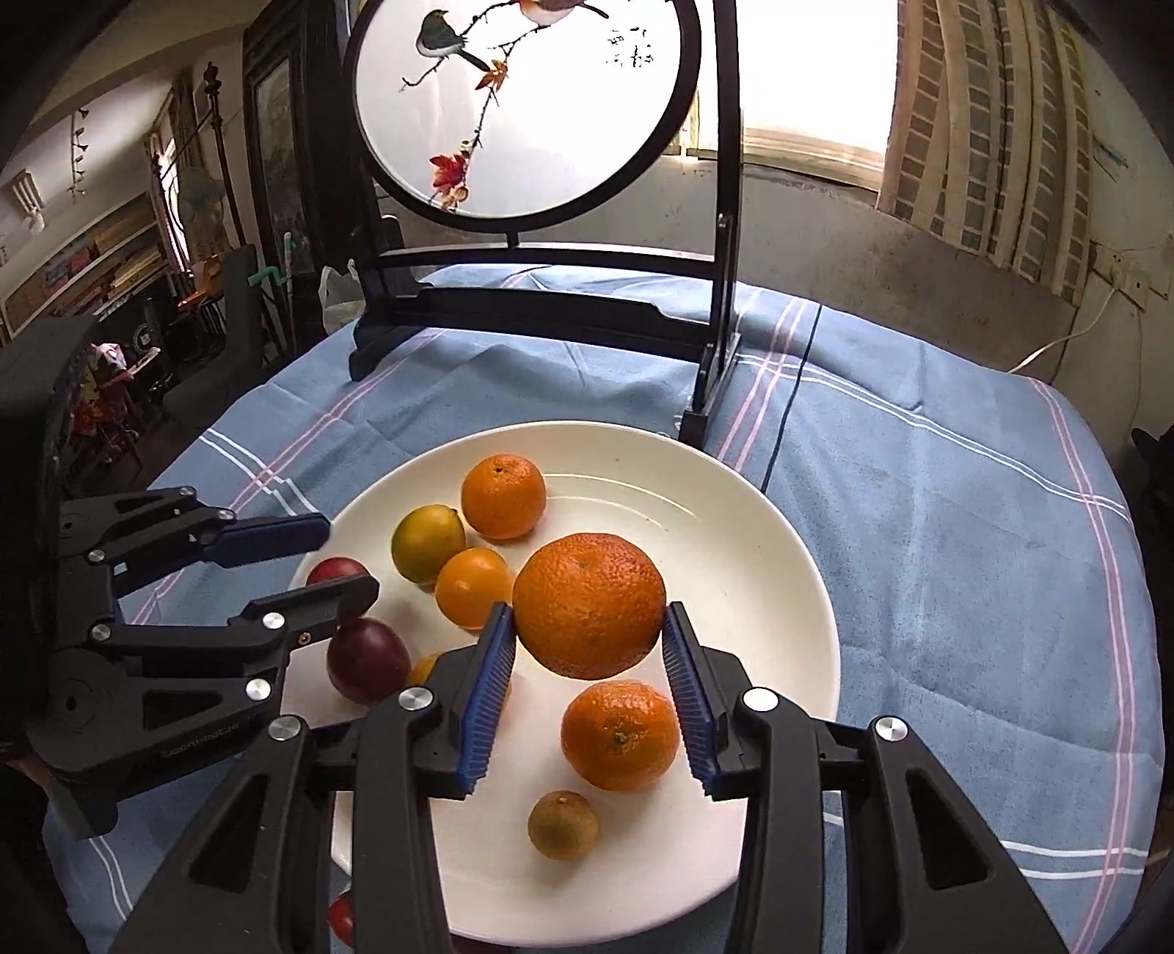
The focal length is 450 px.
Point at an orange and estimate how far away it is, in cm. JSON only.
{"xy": [588, 594], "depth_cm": 10.8}
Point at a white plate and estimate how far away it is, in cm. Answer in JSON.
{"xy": [727, 555], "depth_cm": 21.5}
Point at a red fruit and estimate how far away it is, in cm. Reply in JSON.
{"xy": [368, 664], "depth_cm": 15.8}
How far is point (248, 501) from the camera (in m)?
0.285
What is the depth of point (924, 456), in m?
0.274
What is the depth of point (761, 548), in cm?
20.4
